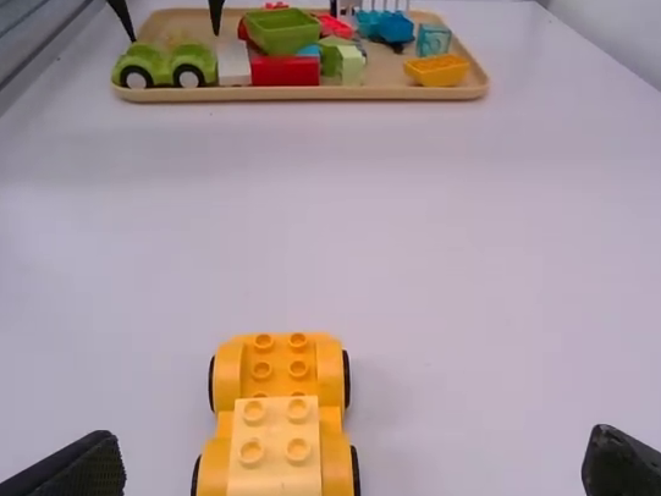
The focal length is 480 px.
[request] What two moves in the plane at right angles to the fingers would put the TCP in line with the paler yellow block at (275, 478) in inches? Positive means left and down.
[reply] [+1.0, +2.4]
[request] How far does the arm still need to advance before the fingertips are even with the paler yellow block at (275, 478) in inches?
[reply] 1.9
